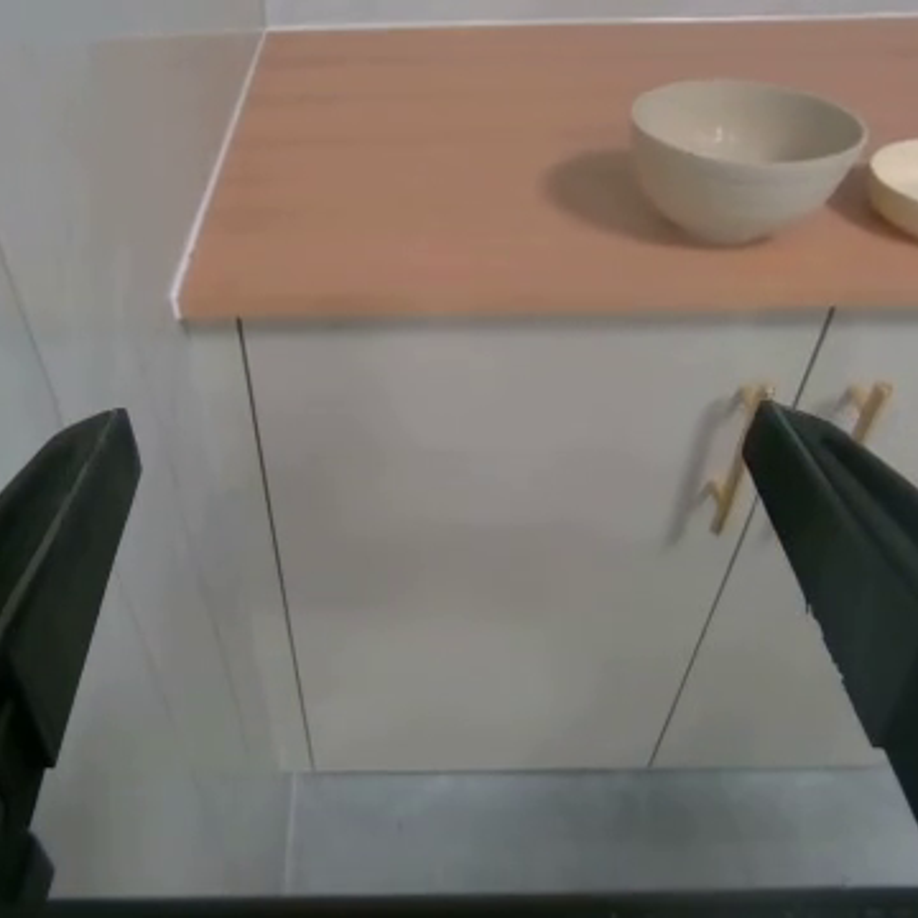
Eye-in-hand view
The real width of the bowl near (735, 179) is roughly 12.2 cm.
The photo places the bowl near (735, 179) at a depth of 48.0 cm.
